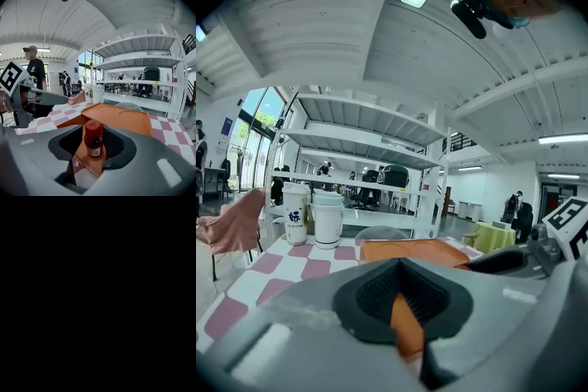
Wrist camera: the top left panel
Question: Give the depth of pixel column 141, row 110 relative to the camera.
a: 1413 mm
b: 714 mm
c: 361 mm
Answer: c

Question: Which one is farther, camera-wise: pixel column 66, row 100 or pixel column 71, row 81?
a: pixel column 66, row 100
b: pixel column 71, row 81
Answer: b

Question: Find the difference in distance from the camera, pixel column 64, row 46 versus pixel column 96, row 86.
a: 1191 mm
b: 553 mm
Answer: a

Question: What distance separates pixel column 141, row 102 from the camera?
a: 1000 mm
b: 2017 mm
Answer: a

Question: Depth to pixel column 92, row 85, please.
a: 323 mm
b: 1021 mm
c: 474 mm
d: 696 mm
Answer: c

Question: Taking depth into account, what's the distance between pixel column 141, row 102 and pixel column 66, row 100?
a: 2698 mm
b: 604 mm
c: 5701 mm
d: 1277 mm
Answer: d

Question: Distance between pixel column 96, row 86 and pixel column 64, row 46 please
a: 2699 mm
b: 561 mm
c: 5922 mm
d: 1230 mm
Answer: a

